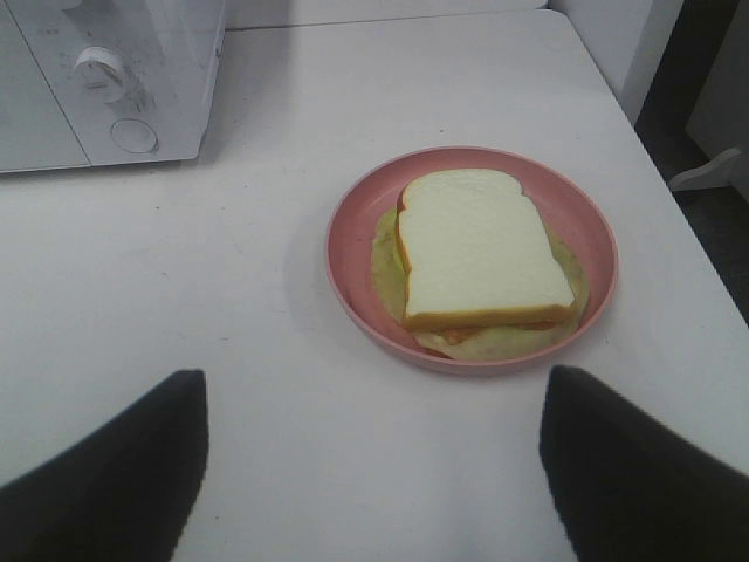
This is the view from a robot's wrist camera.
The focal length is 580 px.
Measured sideways from the fingers, the position of the pink plate at pixel x=579, y=216 is 165 millimetres to the right.
Measured sideways from the fingers, the position of the sandwich at pixel x=474, y=251 is 74 millimetres to the right.
Measured along the approach axis, the fingertips are short of the sandwich at pixel x=474, y=251 by 271 millimetres.
